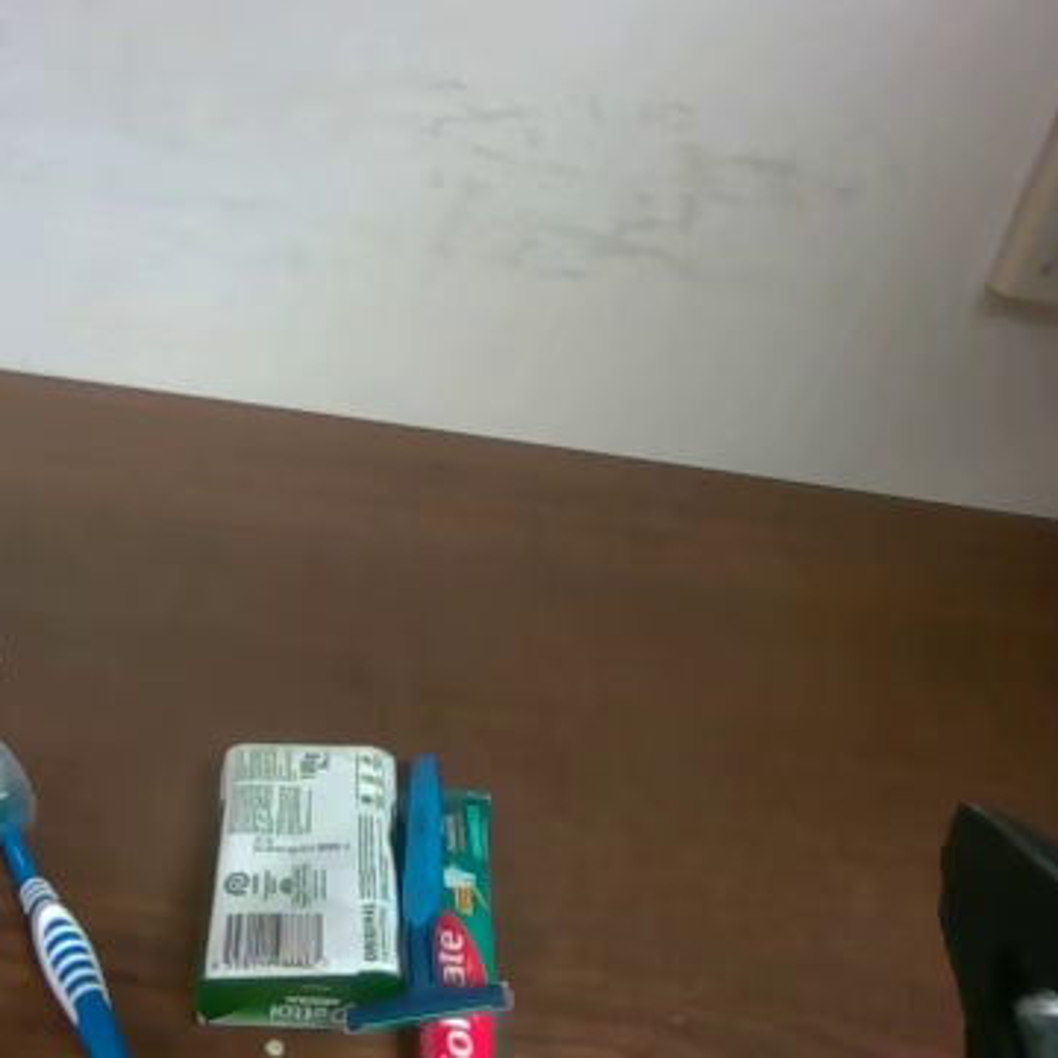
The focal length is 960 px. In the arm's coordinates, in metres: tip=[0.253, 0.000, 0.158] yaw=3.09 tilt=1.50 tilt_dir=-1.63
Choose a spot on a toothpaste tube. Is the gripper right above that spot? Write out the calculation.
Toothpaste tube: pixel (474, 953)
Where the gripper would land: below the picture
Error right in the picture ≈ 0.037 m
Error up in the picture ≈ 0.104 m
Picture right, in the arm's axes = (cos(yaw), sin(yaw)) = (cos(3.09), sin(3.09)) = (-0.999, 0.052)
Picture up, in the arm's axes = (-sin(yaw), cos(yaw)) = (-0.052, -0.999)
Move = error right * picture right + error up * picture up = 0.037 * (-0.999, 0.052) + 0.104 * (-0.052, -0.999) = (-0.042, -0.102) m
Goal = tip + move = (0.253, 0.000) + (-0.042, -0.102) = (0.211, -0.102) m
Distance to move = sqrt((-0.042)^2 + (-0.102)^2) = 0.110 m
Lined up (within 0.02 m)? 0.110 >= 0.02, so no
